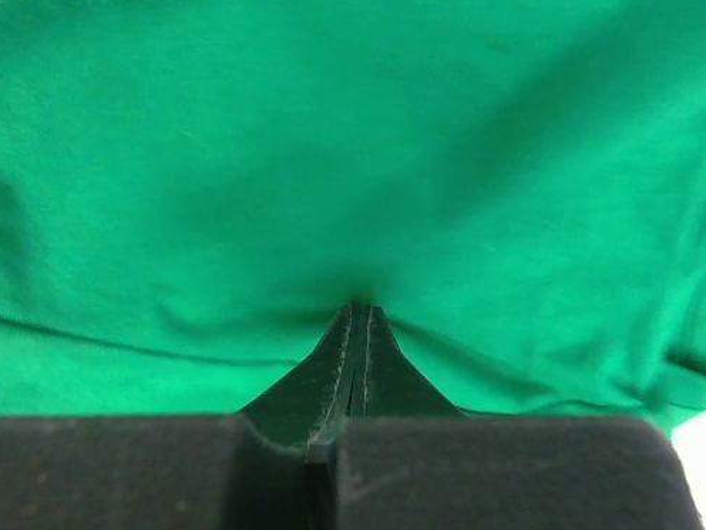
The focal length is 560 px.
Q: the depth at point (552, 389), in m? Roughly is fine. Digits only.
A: 0.18
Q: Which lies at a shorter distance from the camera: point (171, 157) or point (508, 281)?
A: point (171, 157)
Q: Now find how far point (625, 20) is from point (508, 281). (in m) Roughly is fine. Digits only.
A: 0.07
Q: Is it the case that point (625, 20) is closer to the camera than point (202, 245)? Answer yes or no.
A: yes
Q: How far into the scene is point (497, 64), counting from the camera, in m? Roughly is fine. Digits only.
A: 0.11
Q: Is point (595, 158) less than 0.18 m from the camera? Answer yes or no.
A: yes
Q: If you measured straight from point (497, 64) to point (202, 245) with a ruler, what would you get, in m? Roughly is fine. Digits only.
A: 0.08
